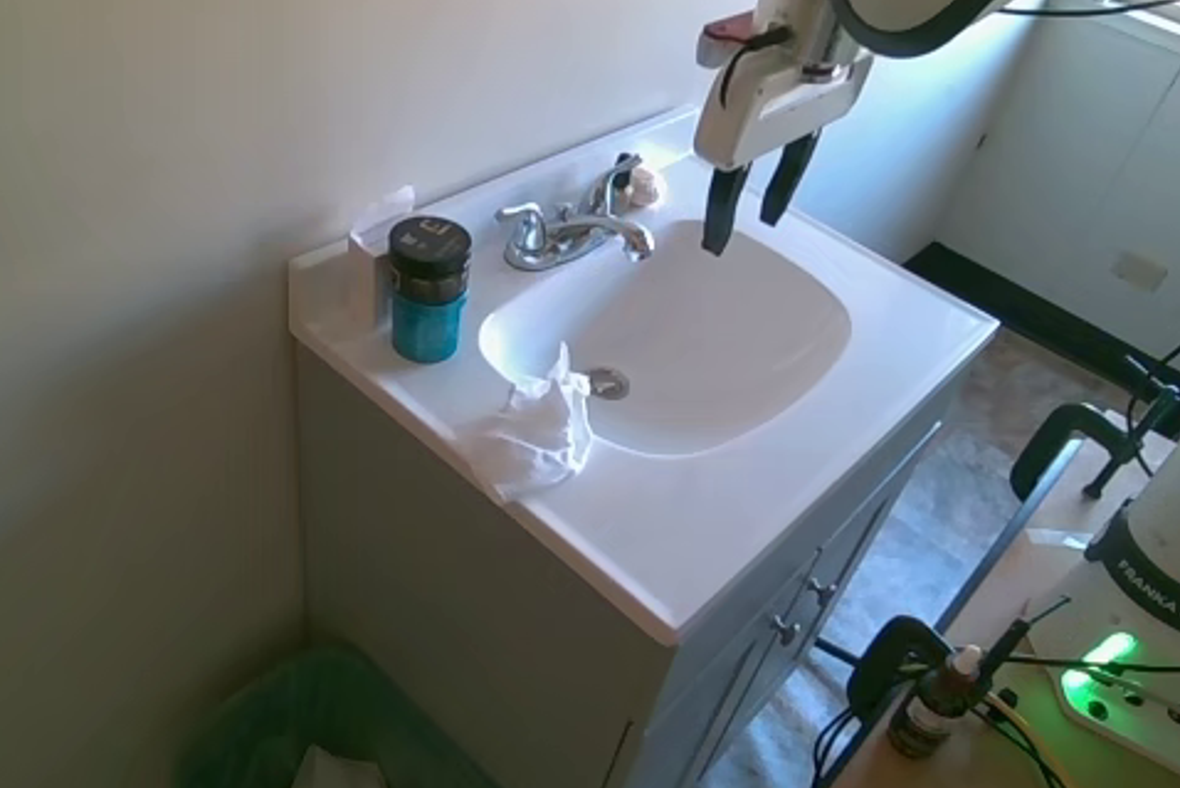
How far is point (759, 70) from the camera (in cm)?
70.5
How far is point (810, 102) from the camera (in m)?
0.777
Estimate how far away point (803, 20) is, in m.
0.703
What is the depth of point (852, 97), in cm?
82.9
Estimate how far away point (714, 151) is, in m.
0.731
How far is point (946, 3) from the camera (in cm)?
56.7
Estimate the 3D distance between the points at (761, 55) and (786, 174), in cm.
16.7
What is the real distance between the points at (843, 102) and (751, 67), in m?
0.153
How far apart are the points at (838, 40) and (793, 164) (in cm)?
15.1
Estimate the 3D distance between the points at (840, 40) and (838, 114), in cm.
12.3
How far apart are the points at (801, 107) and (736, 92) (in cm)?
9.1
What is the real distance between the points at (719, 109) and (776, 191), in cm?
17.7
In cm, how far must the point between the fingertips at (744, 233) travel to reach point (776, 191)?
4.9
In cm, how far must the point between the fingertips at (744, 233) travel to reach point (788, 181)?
5.8
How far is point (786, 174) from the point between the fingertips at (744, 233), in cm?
6.2
